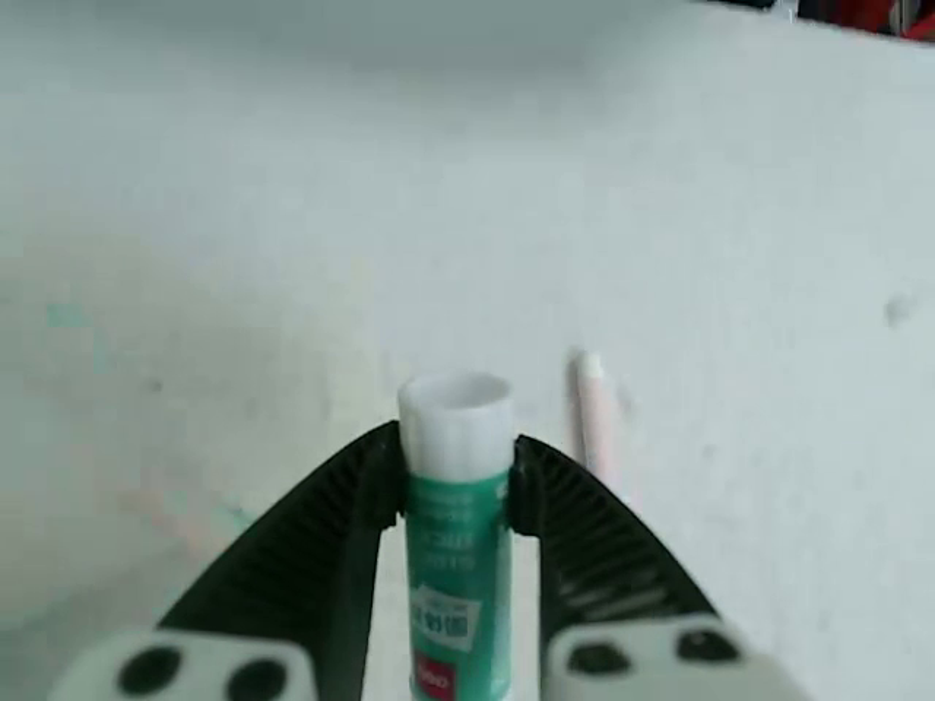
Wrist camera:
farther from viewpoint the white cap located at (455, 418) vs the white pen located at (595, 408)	The white pen.
